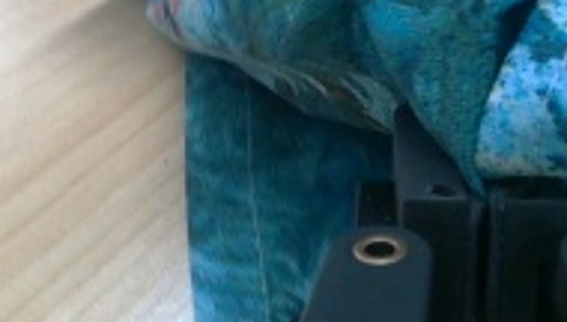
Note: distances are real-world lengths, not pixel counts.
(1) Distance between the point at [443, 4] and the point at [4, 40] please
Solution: Best guess: 191 millimeters.
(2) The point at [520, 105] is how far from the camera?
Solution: Somewhere near 77 millimeters.
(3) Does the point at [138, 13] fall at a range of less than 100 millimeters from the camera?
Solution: no
